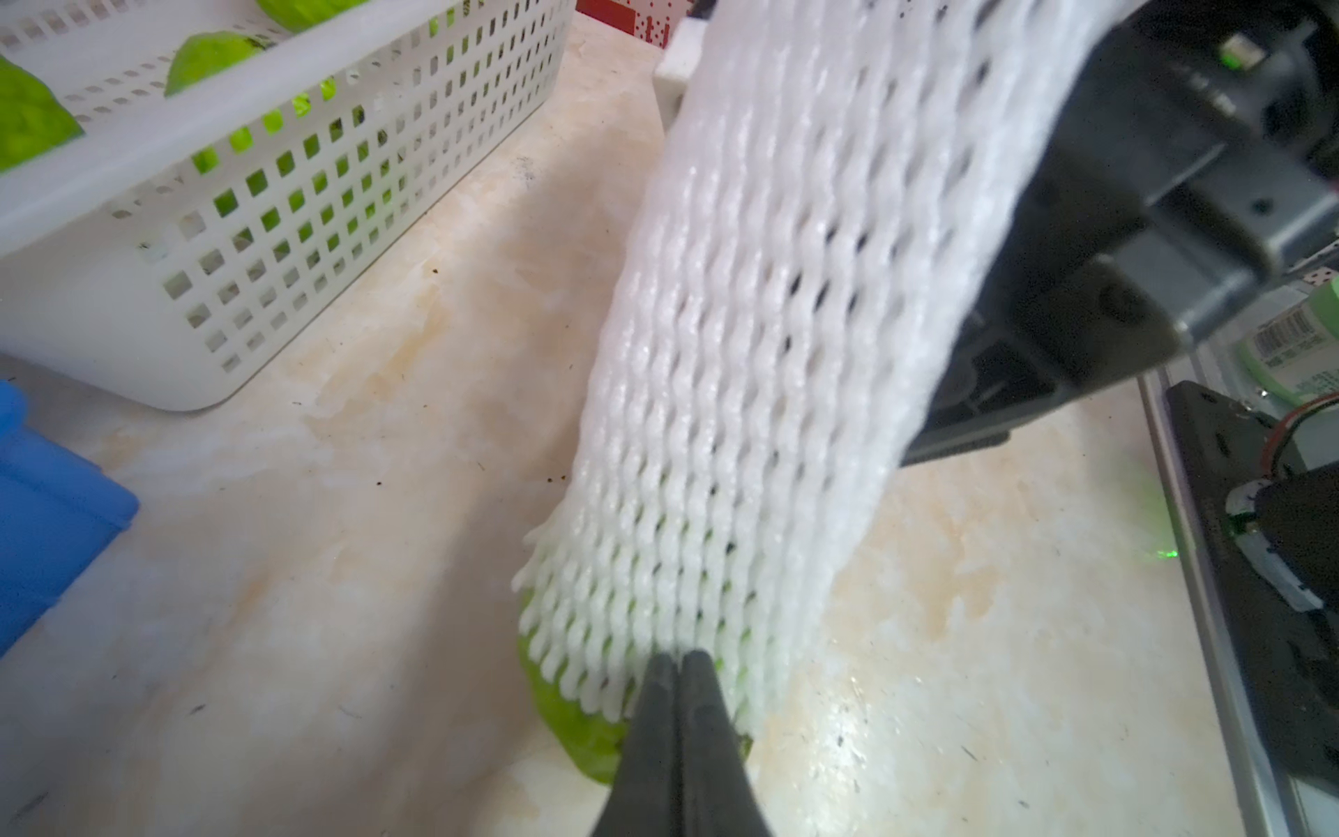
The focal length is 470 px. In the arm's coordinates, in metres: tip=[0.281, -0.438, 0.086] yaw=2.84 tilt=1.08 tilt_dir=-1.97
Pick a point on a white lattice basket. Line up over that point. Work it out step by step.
White lattice basket: pixel (169, 268)
Spot straight below the gripper: (638, 711)
Offset right in the image ≈ -0.135 m
Offset up in the image ≈ 0.088 m
Image right, in the arm's axes = (cos(yaw), sin(yaw)) = (cos(2.84), sin(2.84)) = (-0.955, 0.297)
Image up, in the arm's axes = (-sin(yaw), cos(yaw)) = (-0.297, -0.955)
Move = offset right * image right + offset up * image up = -0.135 * (-0.955, 0.297) + 0.088 * (-0.297, -0.955) = (0.103, -0.124) m
Goal = tip + move = (0.281, -0.438) + (0.103, -0.124) = (0.384, -0.562) m
Distance to move = sqrt(0.103^2 + (-0.124)^2) = 0.161 m
Lined up already (within 0.02 m)? 0.161 >= 0.02, so no
